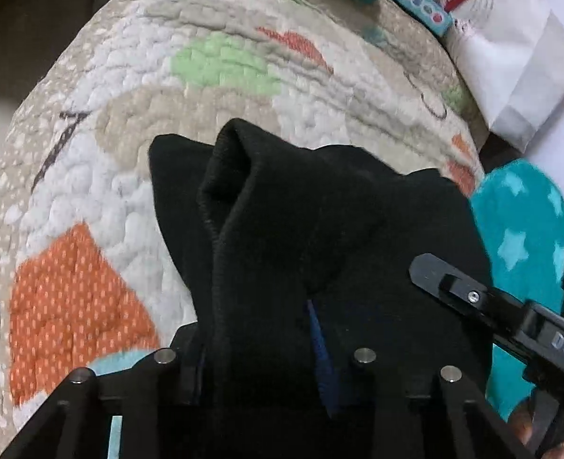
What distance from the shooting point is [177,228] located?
5.69 inches

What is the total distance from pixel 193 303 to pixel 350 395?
97mm

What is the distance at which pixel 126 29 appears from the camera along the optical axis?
0.604ft

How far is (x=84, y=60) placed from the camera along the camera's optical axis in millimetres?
163

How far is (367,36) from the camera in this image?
429 millimetres

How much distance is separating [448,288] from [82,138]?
0.224m

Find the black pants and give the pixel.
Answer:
[311,237]

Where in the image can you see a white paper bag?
[502, 28]

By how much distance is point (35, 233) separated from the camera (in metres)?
0.115

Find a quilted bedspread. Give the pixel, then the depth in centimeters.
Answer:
(113, 171), 14.4 centimeters

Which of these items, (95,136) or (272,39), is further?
(272,39)

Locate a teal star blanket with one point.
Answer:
(520, 237)

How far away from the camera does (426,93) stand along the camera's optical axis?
0.446m

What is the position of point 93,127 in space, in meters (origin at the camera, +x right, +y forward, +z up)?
(-0.117, 0.146, 0.063)

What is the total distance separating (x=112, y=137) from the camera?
0.149m

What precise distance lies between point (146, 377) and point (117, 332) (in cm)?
6.8

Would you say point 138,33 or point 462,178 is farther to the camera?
point 462,178

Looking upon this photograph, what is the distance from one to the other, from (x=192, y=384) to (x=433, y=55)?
0.676 meters

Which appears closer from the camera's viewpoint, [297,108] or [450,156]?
[297,108]

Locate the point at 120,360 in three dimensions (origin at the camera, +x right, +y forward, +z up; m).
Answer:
(-0.077, 0.115, -0.064)

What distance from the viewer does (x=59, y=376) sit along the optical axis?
0.096 metres
